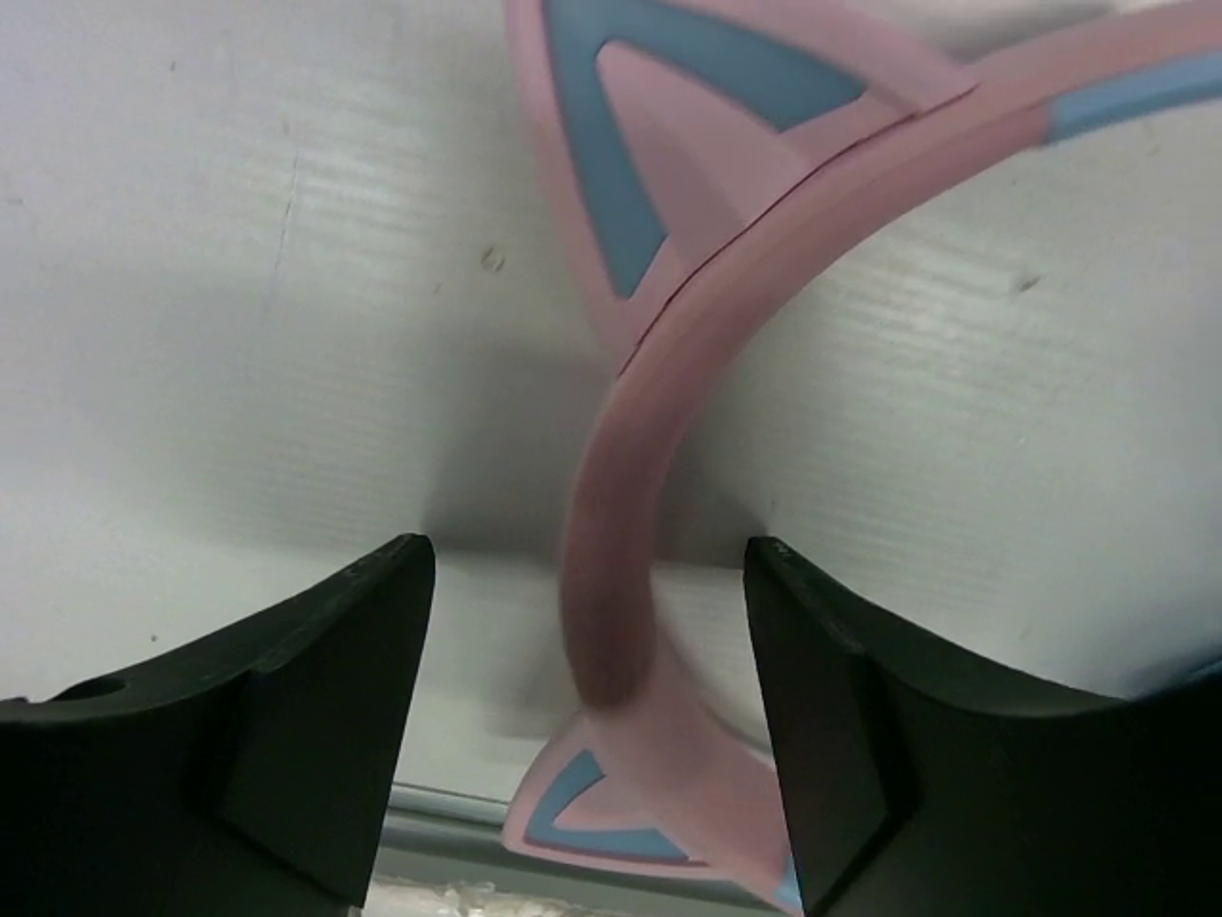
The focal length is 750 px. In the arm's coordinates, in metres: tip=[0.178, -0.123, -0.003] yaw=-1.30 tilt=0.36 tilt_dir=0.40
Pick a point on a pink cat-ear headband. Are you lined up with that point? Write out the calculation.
Pink cat-ear headband: at (728, 142)
Going straight down, the gripper lands at: (586, 550)
Offset right in the image ≈ 0.020 m
Offset up in the image ≈ 0.080 m
Image right, in the arm's axes = (cos(yaw), sin(yaw)) = (cos(-1.30), sin(-1.30)) = (0.267, -0.964)
Image up, in the arm's axes = (-sin(yaw), cos(yaw)) = (0.964, 0.267)
Move = offset right × image right + offset up × image up = 0.020 × (0.267, -0.964) + 0.080 × (0.964, 0.267) = (0.082, 0.002) m
New position = tip + move = (0.178, -0.123) + (0.082, 0.002) = (0.260, -0.121) m
Length of the move = √(0.082² + 0.002²) = 0.082 m
Lined up (within 0.02 m)? 0.082 ≥ 0.02, so no
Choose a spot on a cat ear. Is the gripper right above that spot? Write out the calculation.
Cat ear: at (680, 113)
Going straight down, the gripper lands at: (586, 550)
Offset right in the image ≈ 0.014 m
Offset up in the image ≈ 0.082 m
Image right, in the arm's axes = (cos(yaw), sin(yaw)) = (cos(-1.30), sin(-1.30)) = (0.267, -0.964)
Image up, in the arm's axes = (-sin(yaw), cos(yaw)) = (0.964, 0.267)
Move = offset right × image right + offset up × image up = 0.014 × (0.267, -0.964) + 0.082 × (0.964, 0.267) = (0.083, 0.008) m
New position = tip + move = (0.178, -0.123) + (0.083, 0.008) = (0.261, -0.115) m
Length of the move = √(0.083² + 0.008²) = 0.083 m
Lined up (within 0.02 m)? 0.083 ≥ 0.02, so no
